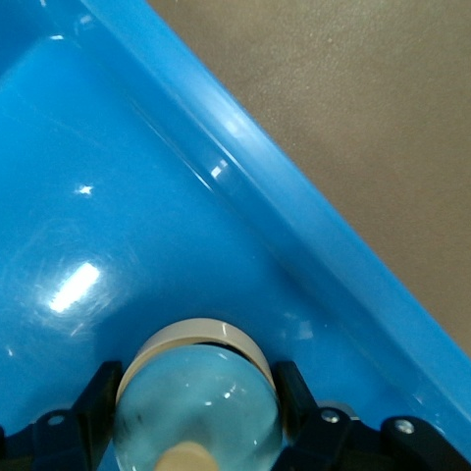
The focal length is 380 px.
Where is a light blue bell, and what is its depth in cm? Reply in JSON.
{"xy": [198, 421], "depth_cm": 11.7}
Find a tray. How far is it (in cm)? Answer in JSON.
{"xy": [26, 195], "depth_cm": 14.6}
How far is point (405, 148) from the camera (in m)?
0.143
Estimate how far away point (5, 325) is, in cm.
15.2
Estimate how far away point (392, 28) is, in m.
0.139
